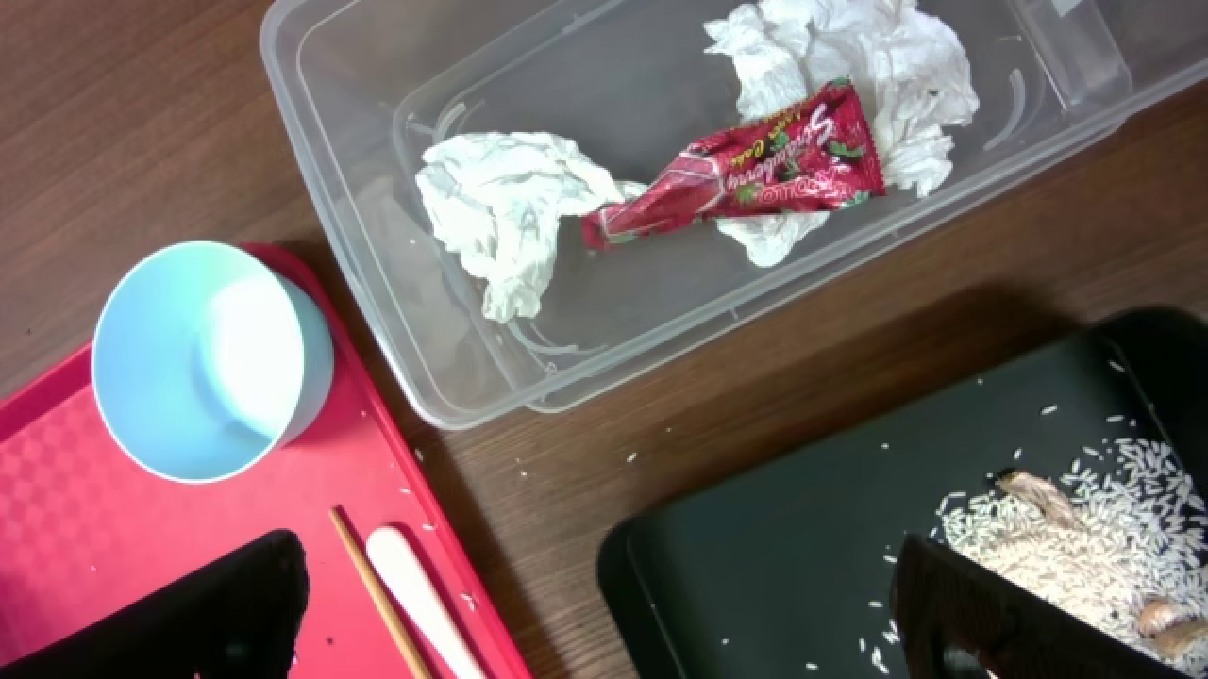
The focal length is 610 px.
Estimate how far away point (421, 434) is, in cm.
32.7
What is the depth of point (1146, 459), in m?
0.27
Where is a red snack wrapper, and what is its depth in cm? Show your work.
Location: (789, 163)
Edge pixels: (584, 229), (869, 134)
Size in pixels = √((869 − 584)² + (229 − 134)²) = 300 px
Physical size ≈ 13.2 cm
Distance from the camera = focal length × physical size / size in pixels = 610 × 13.2 / 300 = 26.8 cm
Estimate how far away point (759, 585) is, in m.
0.30
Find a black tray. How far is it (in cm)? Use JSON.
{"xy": [744, 574], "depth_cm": 29.9}
